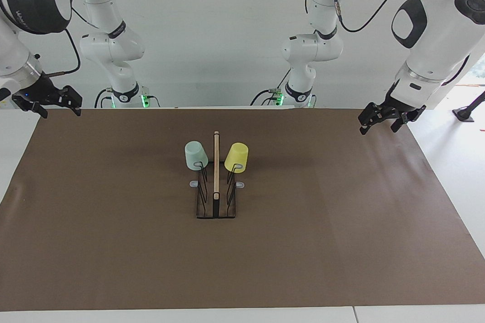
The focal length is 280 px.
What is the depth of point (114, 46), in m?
1.078
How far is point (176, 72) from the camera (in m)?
1.818
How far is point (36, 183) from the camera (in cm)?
100.7
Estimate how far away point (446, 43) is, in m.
0.514
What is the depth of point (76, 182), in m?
1.015
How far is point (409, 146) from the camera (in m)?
1.145
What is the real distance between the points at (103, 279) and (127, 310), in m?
0.118
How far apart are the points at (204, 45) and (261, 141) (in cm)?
85.3
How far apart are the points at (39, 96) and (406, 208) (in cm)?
116.8
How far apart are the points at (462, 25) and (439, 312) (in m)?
0.761
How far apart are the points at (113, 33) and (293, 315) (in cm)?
111.3
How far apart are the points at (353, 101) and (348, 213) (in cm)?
140.1
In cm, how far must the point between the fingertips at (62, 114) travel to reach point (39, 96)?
13.3
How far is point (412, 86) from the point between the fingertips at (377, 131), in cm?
21.0
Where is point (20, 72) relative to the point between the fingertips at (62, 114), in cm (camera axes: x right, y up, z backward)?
2.9, 4.7, 20.8
